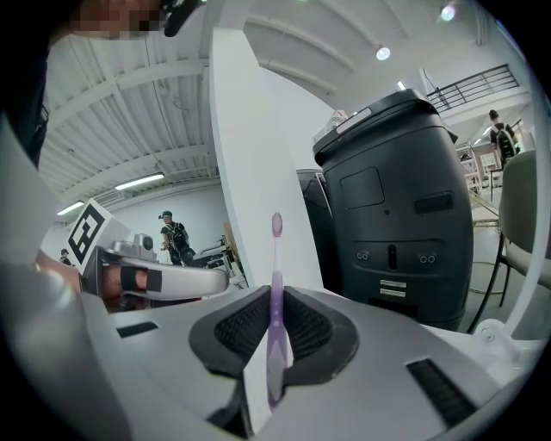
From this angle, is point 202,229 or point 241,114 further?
point 202,229

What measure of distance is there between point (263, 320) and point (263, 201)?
1.055 feet

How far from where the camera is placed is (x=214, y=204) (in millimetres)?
3549

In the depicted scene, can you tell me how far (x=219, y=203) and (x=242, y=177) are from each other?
142.93 inches

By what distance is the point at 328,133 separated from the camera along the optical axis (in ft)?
1.296

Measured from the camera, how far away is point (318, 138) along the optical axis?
1.782 metres

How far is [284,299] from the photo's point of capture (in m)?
0.101

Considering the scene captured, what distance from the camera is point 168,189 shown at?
3.076 meters

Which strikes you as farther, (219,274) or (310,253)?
(310,253)

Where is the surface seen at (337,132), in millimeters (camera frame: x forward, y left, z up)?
(365, -199, 296)

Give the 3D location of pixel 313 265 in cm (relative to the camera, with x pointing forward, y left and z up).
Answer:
(44.1, -12.9, -16.0)

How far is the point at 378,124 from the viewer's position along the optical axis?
28.1 cm

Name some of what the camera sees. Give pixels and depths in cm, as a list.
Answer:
- purple toothbrush [275,311]: 9.9 cm

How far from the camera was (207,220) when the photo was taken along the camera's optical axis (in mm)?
3438

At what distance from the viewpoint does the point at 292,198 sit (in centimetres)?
42.3

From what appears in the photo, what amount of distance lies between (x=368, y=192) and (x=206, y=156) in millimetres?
3130

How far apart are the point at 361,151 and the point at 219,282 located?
1.708 ft

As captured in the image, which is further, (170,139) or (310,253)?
(170,139)
